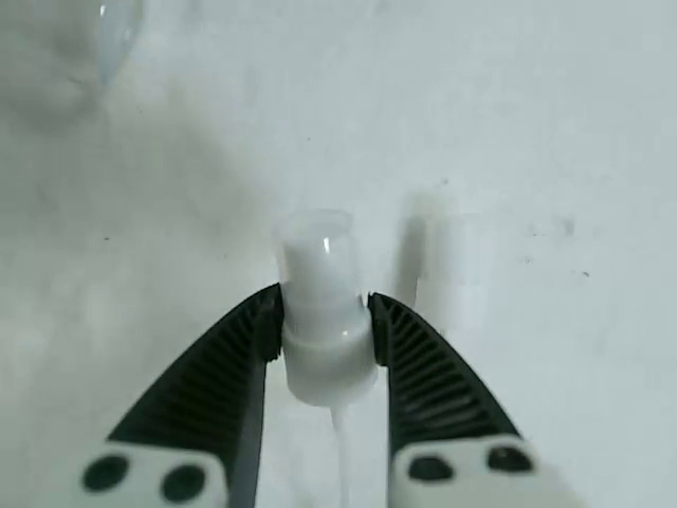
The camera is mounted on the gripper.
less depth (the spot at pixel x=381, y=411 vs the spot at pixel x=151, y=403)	the spot at pixel x=151, y=403
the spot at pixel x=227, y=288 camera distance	17.2 centimeters
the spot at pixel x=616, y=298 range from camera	22.2 centimeters
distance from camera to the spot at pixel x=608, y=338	22.3 centimeters
